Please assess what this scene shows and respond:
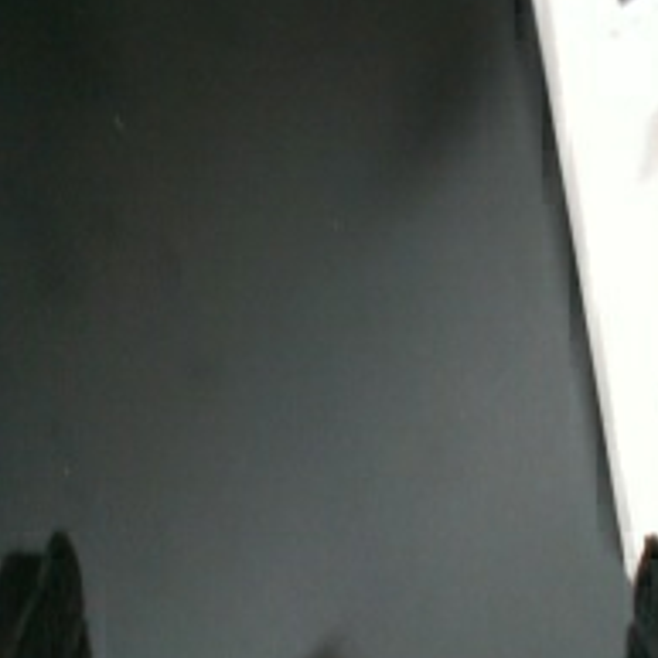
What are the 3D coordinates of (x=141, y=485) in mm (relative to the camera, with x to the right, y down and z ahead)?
(-56, 26, 161)

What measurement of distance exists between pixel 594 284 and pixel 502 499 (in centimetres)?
4.2

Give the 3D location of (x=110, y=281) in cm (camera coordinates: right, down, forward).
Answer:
(-6.1, -0.7, 15.0)

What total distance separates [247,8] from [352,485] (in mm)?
80

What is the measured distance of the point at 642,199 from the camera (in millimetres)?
136

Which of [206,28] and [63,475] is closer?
[206,28]

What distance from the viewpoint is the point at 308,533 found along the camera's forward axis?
16.2 centimetres

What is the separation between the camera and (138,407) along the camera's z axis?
15.6cm

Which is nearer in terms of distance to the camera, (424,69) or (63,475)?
(424,69)

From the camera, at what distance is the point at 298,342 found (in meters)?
0.151

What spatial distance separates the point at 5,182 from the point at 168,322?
4.8 cm

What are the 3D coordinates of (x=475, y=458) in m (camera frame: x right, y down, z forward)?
(0.042, 0.021, 0.156)

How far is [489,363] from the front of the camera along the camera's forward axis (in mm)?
150

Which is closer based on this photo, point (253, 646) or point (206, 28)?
point (206, 28)

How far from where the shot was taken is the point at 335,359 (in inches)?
5.97

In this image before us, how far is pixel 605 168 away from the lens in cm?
13.6

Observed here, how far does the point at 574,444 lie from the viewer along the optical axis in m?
0.154

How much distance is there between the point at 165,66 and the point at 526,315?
0.338ft

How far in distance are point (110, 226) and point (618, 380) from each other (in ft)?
0.459

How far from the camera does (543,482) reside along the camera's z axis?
0.156m

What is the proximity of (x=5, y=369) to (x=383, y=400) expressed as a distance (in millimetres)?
109
